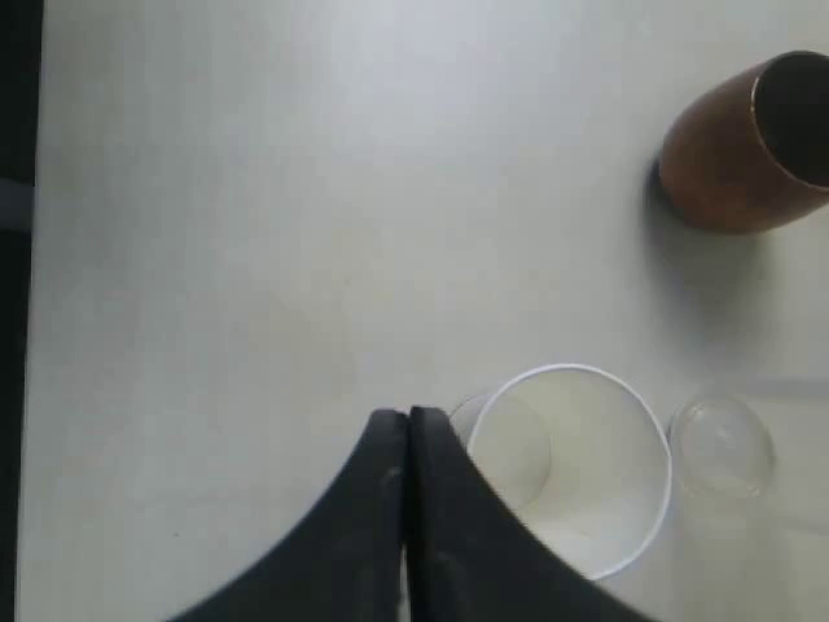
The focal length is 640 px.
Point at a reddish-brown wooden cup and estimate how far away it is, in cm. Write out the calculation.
Position in the image: (745, 144)
Edges: (741, 73), (741, 233)
Apparent span = 233 − 73 = 160 px
True span ≈ 7.6 cm
Depth = focal length × true span / apparent span = 640 × 7.6 / 160 = 30.4 cm
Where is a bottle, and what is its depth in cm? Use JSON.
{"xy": [722, 447], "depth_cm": 32.5}
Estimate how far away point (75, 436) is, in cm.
27.3
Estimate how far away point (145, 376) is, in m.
0.283
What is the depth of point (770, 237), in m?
0.356
